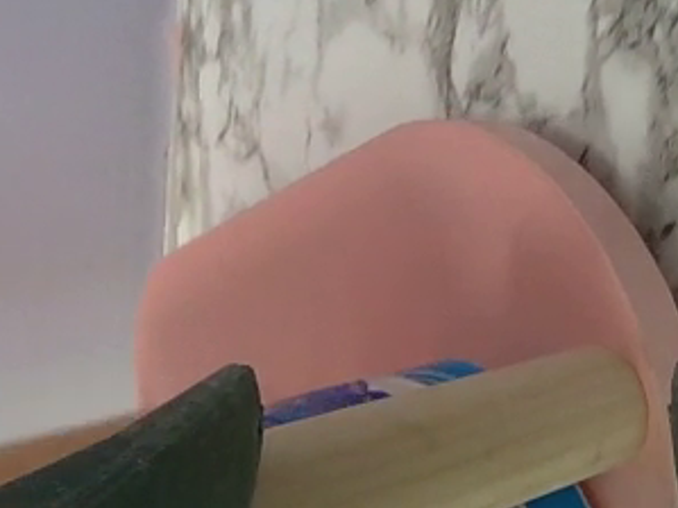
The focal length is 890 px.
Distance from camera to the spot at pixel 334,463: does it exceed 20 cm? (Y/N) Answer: N
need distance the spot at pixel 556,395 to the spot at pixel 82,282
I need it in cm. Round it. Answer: That's roughly 42 cm.
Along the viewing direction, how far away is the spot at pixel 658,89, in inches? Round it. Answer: Close to 9 in.
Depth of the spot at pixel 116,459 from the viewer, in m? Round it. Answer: I'd estimate 0.11 m.
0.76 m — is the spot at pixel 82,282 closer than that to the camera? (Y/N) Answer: Y
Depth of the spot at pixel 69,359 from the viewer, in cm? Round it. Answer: About 57 cm from the camera.
